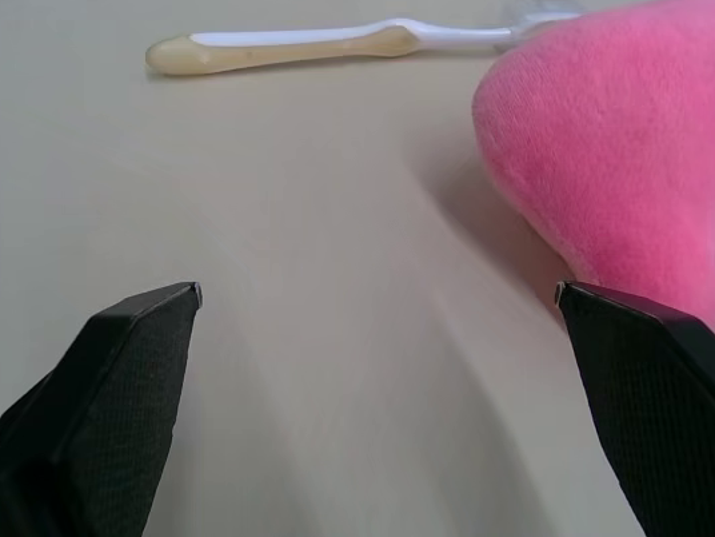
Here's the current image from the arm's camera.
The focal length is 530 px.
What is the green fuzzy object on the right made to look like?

The fuzzy object is pink, not green, and too little shows to tell.

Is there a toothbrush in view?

Yes, a toothbrush is lying near the top of the view.

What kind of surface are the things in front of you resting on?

They are resting on a plain, smooth, pale surface.

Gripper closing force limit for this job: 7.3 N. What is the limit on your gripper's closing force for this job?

7.3 N

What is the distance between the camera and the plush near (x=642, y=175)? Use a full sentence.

Measured from the camera, the plush near (x=642, y=175) is 13.1 cm away.

